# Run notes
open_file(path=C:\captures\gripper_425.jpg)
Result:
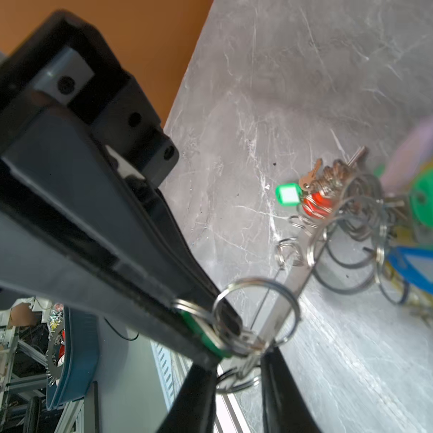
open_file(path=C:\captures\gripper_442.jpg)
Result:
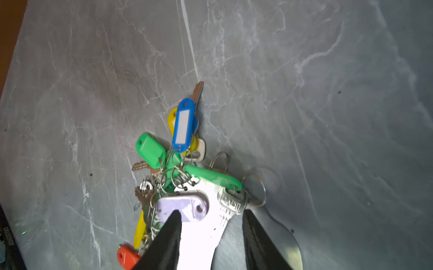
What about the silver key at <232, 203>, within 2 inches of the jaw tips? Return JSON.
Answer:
{"value": true}
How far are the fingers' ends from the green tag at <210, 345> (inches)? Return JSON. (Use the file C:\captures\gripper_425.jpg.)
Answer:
{"value_in": 1.1}
